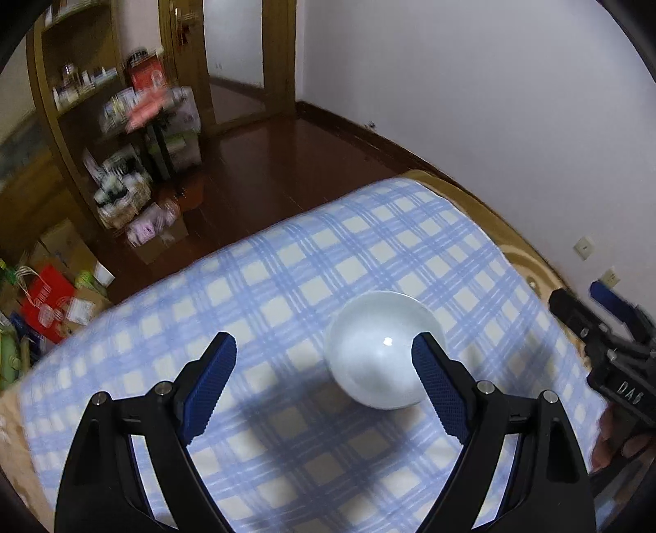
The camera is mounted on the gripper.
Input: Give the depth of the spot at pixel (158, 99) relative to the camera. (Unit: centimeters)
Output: 60.1 centimeters
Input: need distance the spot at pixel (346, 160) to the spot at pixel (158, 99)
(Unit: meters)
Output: 1.038 meters
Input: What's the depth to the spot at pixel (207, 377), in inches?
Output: 3.0 inches
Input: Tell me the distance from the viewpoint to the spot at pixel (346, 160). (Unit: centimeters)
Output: 135.4 centimeters
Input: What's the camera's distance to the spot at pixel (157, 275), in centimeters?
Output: 80.9 centimeters
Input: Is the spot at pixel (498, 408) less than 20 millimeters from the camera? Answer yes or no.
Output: No
